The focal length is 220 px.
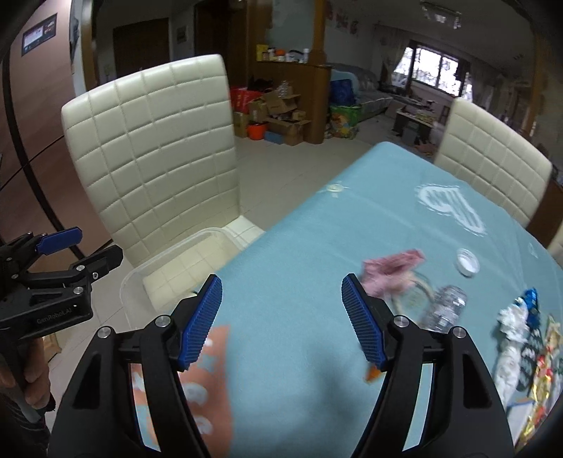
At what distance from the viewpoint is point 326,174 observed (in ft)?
5.801

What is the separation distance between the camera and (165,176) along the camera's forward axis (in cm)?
44.3

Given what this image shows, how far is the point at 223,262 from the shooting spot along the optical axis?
471 millimetres

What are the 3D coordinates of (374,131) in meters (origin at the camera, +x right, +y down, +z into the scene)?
(1.329, -1.338, 2.675)

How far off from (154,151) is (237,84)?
2.328 m

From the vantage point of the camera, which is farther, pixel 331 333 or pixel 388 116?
pixel 388 116

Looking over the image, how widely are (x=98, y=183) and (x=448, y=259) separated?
61.2 centimetres

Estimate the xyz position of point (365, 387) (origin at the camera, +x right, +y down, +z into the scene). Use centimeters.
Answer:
(6.9, 13.2, 13.1)

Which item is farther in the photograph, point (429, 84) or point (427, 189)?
point (429, 84)

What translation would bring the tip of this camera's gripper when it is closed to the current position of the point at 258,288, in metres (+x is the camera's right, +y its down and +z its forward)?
(-0.022, 0.022, 0.070)

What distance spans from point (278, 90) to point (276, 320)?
2193 mm

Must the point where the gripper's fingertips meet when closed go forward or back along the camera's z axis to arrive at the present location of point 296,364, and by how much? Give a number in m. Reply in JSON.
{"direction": "forward", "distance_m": 0.020}

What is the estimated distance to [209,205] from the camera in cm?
59.0

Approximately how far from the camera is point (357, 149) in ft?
7.174

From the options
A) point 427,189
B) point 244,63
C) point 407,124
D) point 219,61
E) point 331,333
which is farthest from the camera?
point 407,124

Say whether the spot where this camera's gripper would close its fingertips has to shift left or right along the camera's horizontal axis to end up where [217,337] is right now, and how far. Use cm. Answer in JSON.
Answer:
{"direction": "left", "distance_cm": 5.5}

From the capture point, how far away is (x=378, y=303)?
0.085 m

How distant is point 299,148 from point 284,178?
595 millimetres

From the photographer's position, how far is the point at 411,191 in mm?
327

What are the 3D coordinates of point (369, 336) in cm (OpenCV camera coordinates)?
(3.5, 4.4, 7.4)

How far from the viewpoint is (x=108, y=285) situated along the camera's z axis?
0.936m

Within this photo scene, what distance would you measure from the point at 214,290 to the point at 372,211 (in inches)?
9.76

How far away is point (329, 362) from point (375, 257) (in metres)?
0.128

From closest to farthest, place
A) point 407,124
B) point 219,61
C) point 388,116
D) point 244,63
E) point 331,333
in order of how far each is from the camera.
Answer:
point 331,333, point 219,61, point 244,63, point 407,124, point 388,116

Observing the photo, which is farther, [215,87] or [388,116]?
[388,116]

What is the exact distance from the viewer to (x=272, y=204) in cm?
146.7

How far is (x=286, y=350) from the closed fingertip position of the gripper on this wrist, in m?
0.071
